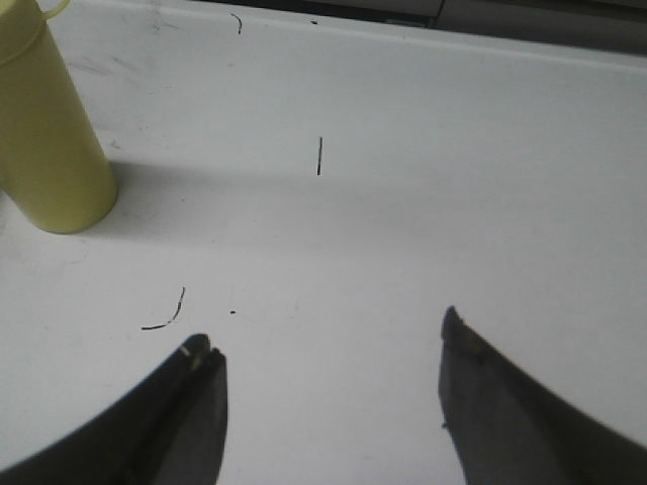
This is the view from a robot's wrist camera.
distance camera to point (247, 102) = 41.9 cm
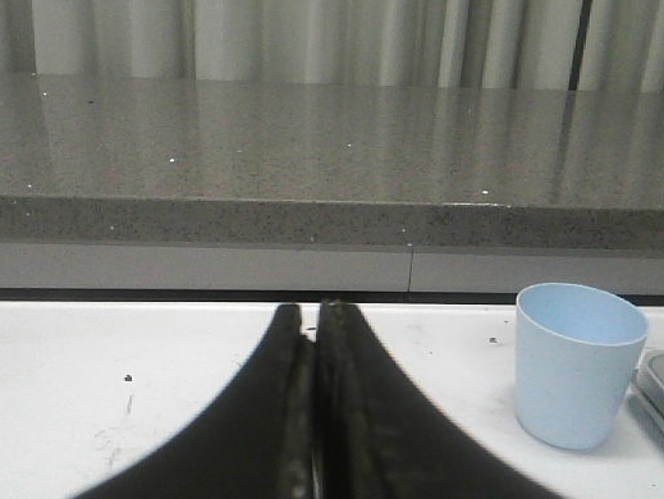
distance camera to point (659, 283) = 57.6 cm
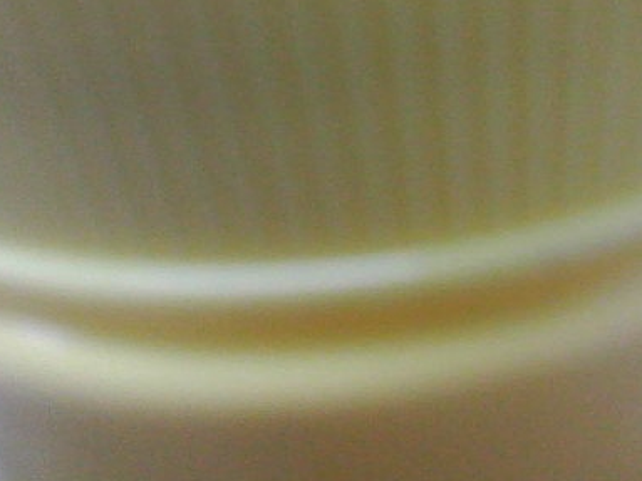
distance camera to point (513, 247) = 7.6 cm
